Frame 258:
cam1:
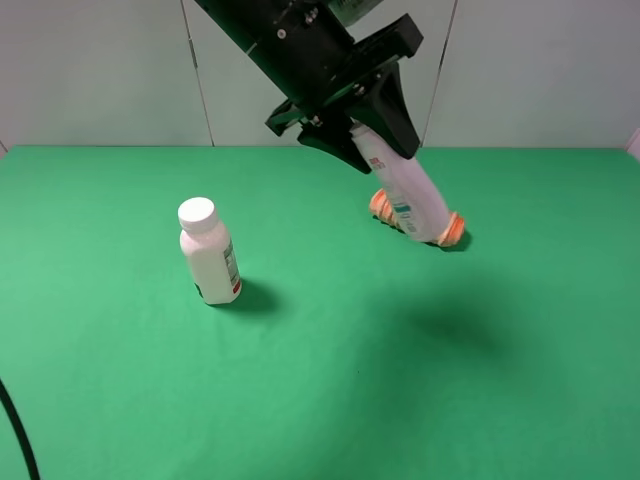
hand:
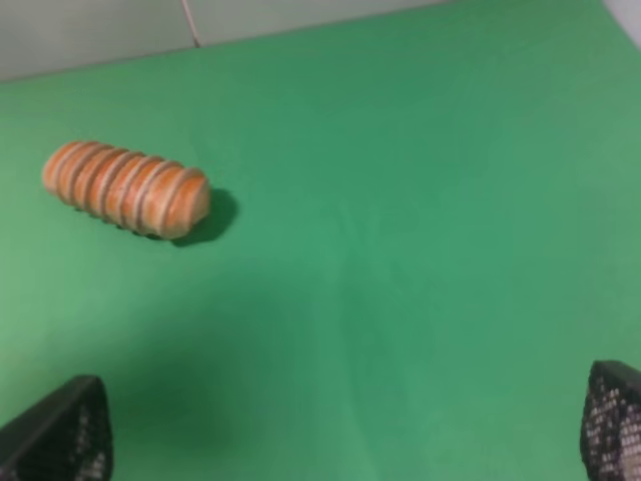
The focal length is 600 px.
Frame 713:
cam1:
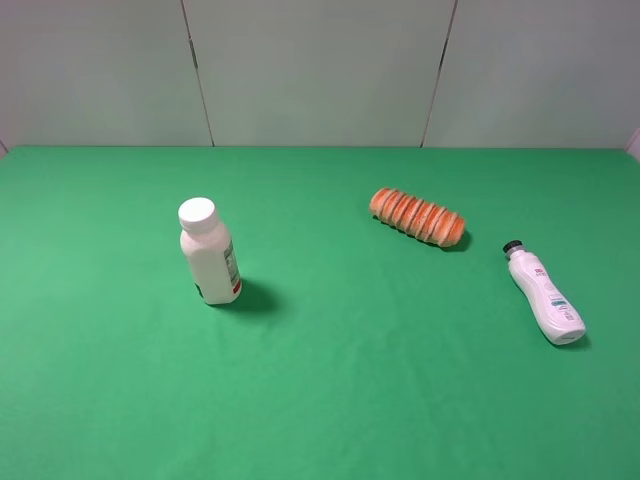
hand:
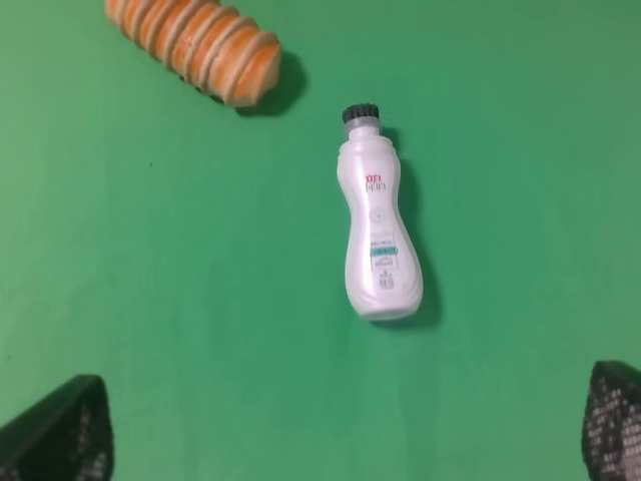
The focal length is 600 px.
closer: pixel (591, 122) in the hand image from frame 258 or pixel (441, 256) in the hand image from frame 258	pixel (441, 256) in the hand image from frame 258
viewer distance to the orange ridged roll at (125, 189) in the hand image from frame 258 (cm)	45
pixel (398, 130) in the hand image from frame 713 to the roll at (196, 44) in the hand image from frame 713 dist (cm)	15
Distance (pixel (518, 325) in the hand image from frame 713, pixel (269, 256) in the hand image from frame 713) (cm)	17
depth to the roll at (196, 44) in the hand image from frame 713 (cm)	42
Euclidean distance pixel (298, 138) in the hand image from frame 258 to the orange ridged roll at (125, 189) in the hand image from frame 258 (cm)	16
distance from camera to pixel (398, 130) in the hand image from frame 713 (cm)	44
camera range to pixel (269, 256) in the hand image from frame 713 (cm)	41
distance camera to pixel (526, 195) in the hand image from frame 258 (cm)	45
